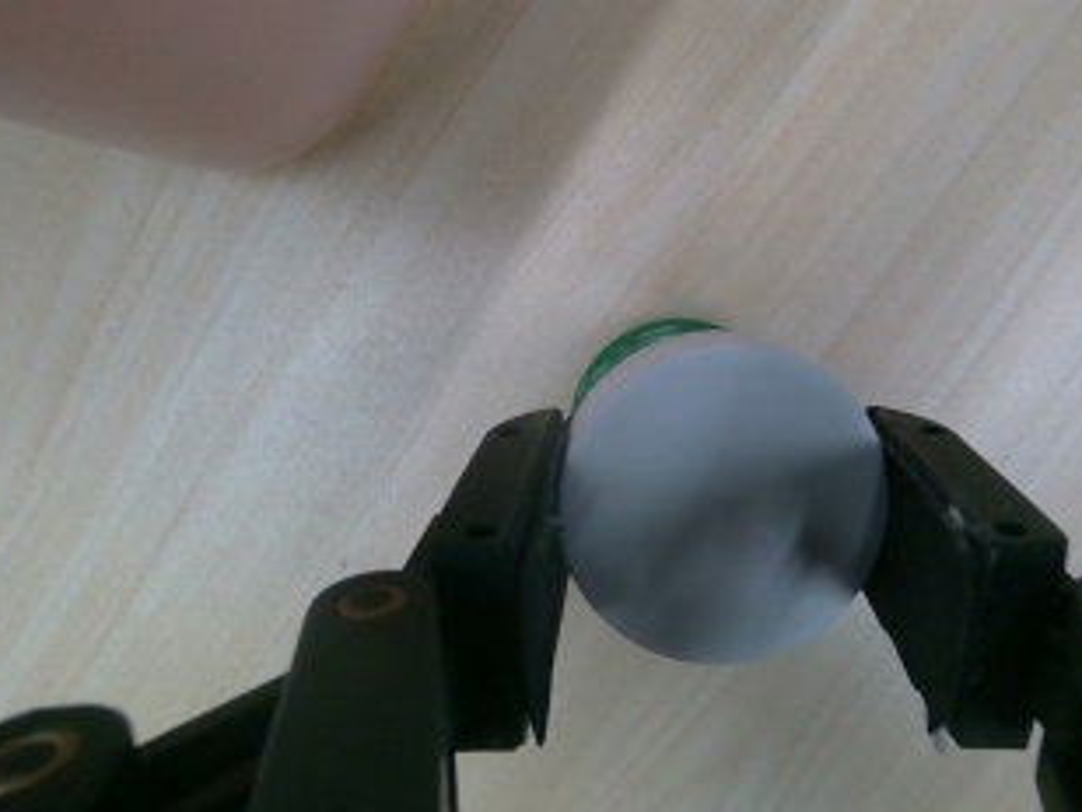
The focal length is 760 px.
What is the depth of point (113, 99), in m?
0.085
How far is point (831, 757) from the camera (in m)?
0.168
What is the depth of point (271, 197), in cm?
13.4
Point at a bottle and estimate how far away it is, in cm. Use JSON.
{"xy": [726, 481], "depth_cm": 9.0}
